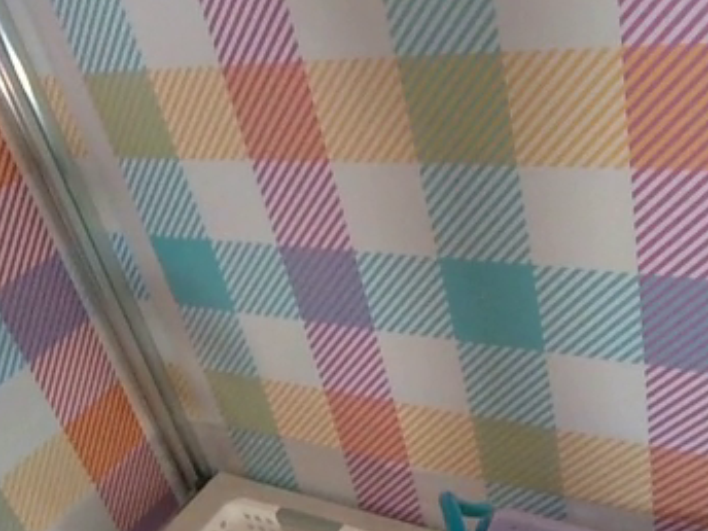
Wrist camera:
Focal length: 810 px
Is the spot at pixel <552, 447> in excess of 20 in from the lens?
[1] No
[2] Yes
[2] Yes
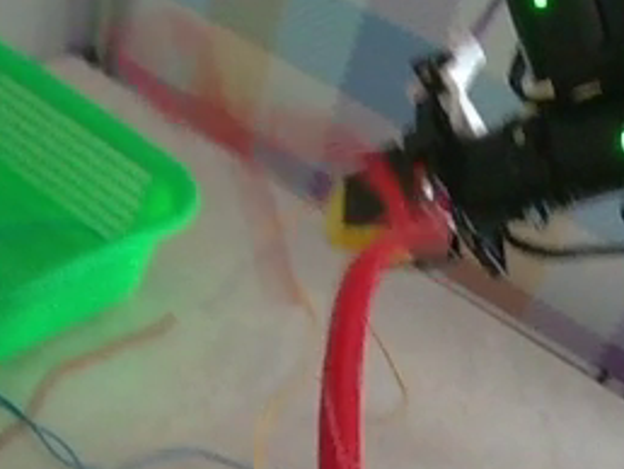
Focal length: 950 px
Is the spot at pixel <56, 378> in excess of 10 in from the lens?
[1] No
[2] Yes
[2] Yes
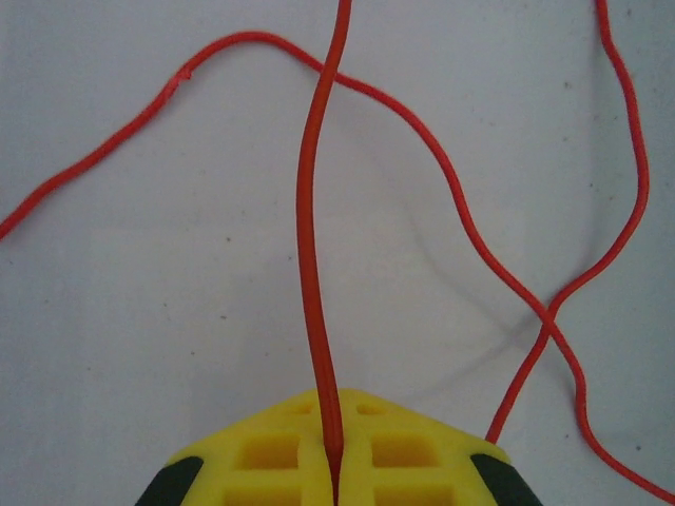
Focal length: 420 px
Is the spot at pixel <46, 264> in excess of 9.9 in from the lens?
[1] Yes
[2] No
[2] No
